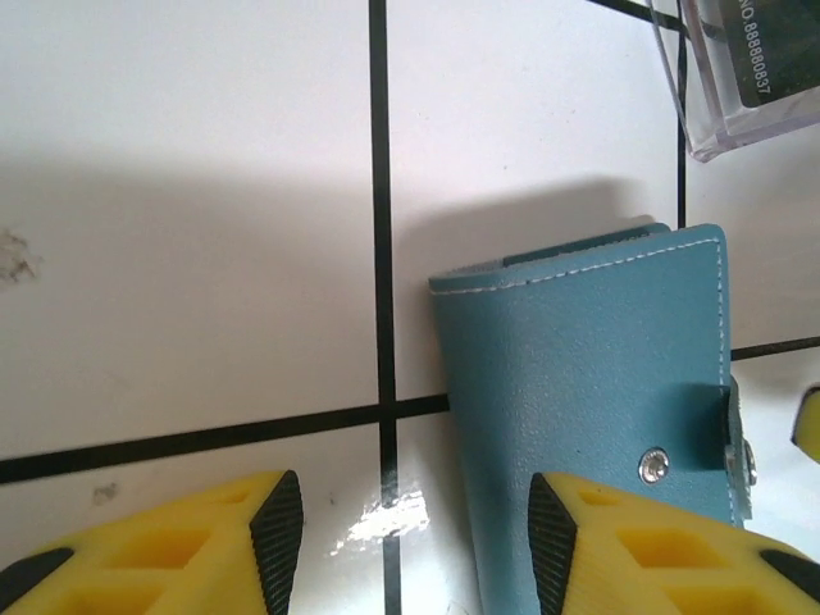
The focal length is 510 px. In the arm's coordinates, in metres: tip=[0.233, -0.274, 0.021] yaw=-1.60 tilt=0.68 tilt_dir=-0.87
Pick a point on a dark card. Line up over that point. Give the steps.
Dark card: at (773, 35)
Spot straight below the gripper: (381, 473)
Gap right in the image ≈ 0.111 m
Gap up in the image ≈ 0.108 m
Image right, in the arm's axes = (cos(yaw), sin(yaw)) = (cos(-1.60), sin(-1.60)) = (-0.029, -1.000)
Image up, in the arm's axes = (-sin(yaw), cos(yaw)) = (1.000, -0.029)
Move = gap right * image right + gap up * image up = 0.111 * (-0.029, -1.000) + 0.108 * (1.000, -0.029) = (0.105, -0.114) m
Target = tip + move = (0.233, -0.274) + (0.105, -0.114) = (0.338, -0.388) m
Length of the move = sqrt(0.105^2 + (-0.114)^2) = 0.155 m
Already lined up (within 0.02 m)? 0.155 >= 0.02, so no
